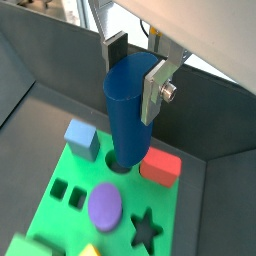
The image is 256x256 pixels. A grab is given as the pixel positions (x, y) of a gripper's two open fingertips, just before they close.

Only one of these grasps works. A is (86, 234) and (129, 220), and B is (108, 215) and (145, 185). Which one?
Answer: A

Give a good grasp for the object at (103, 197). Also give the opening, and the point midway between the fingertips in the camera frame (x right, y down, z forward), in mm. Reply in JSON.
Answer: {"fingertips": [[86, 226], [125, 194]], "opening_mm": 72, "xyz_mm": [-30, 100, 253]}

